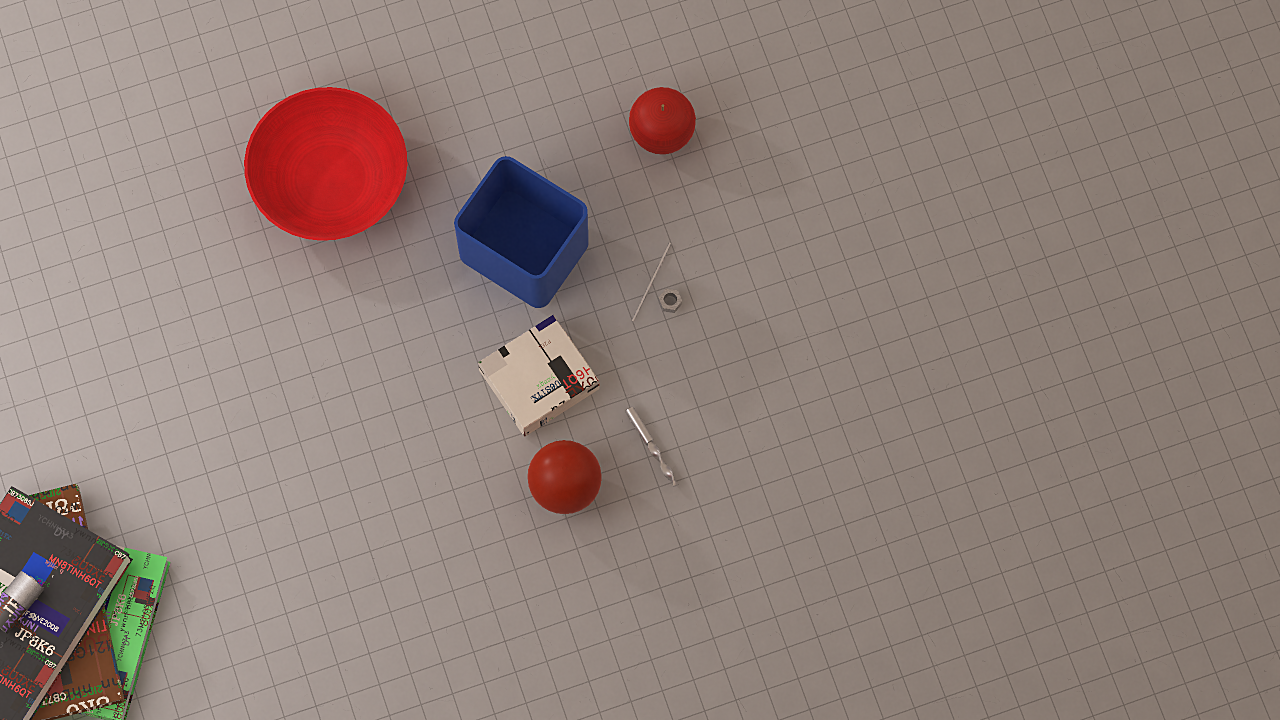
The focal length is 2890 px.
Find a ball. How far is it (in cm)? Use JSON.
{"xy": [564, 477], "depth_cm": 256.5}
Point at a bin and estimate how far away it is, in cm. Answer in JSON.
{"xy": [522, 231], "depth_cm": 269.5}
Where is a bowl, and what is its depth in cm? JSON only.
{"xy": [325, 163], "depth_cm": 271.2}
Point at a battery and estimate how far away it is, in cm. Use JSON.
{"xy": [17, 600], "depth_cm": 251.0}
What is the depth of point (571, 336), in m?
2.670
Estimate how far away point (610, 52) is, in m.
2.750
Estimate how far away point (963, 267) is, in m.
2.691
